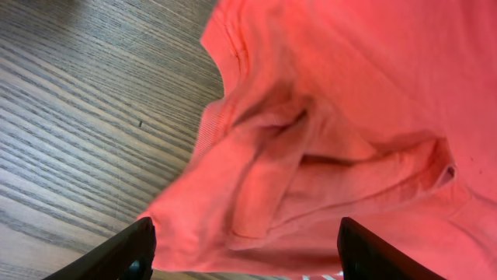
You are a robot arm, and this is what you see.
> How much more must the gripper move forward for its fingers to be level with the red garment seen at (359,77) (inches)? Digits only.
4.5
> Which way, and how far, should the hand shift sideways to be centered on the red garment (inches)? Digits only. Use signs: + is right.
+3.2
> Is the red garment higher or lower than the gripper's aim point in the wrist camera, and by what distance (inches)? Digits only. Count down as positive.
-1.3
